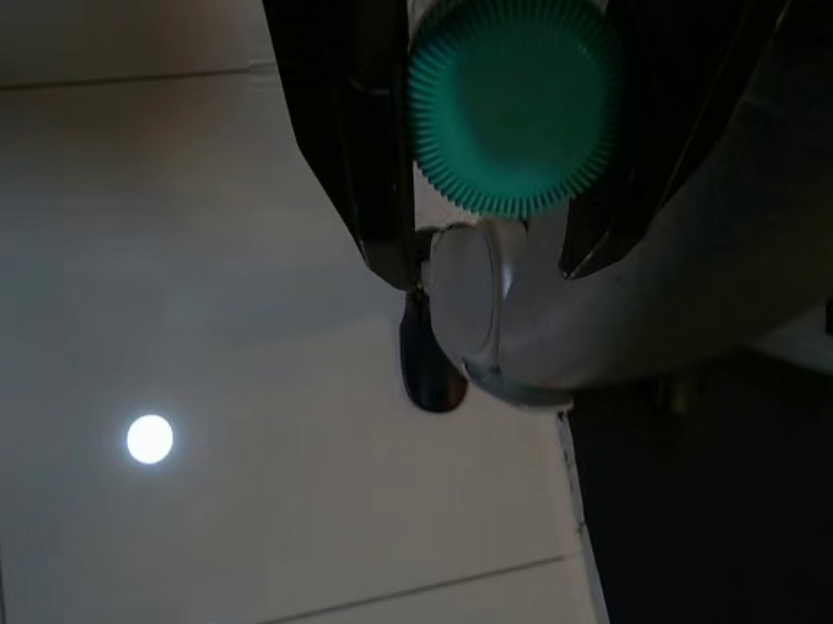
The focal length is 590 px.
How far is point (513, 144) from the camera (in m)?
0.080
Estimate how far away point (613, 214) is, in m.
0.086
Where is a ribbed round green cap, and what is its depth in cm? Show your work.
Pixel: (514, 86)
Opposite edges: (409, 108), (620, 108)
Span in the image = 620 - 409 = 211 px
Real span ≈ 2.8 cm
Distance from the camera = focal length * real span / span in the image = 590 * 2.8 / 211 = 7.8 cm
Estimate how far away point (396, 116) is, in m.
0.071
